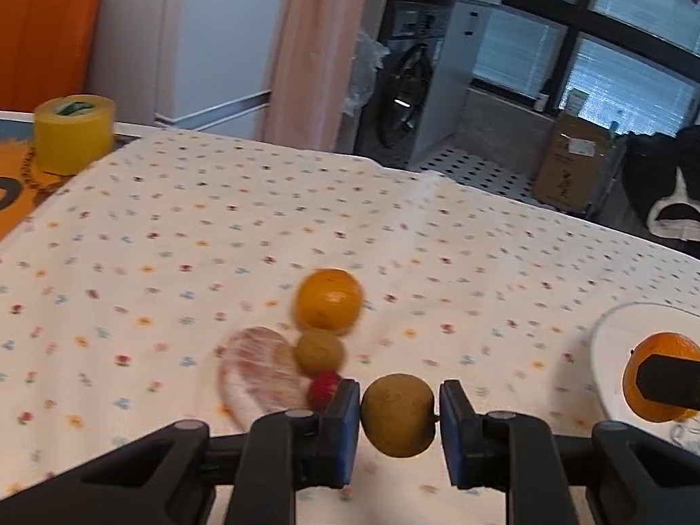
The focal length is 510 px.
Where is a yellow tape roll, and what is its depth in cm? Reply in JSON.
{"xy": [72, 133], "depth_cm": 34.9}
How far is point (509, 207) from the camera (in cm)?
50.8
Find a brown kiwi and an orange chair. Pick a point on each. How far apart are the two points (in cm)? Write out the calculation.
Brown kiwi: at (398, 415), depth ≈ 13.8 cm
Orange chair: at (20, 35), depth ≈ 71.9 cm
Offset across the image ≈ 92.8 cm
Depth offset = 71.9 − 13.8 = 58.1 cm
Distance = √(offset across the image² + depth offset²) = √(92.8² + 58.1²) = 109.5 cm
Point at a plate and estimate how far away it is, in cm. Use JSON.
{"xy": [611, 334], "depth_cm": 30.5}
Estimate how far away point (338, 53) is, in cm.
116.5
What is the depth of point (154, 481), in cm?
7.0
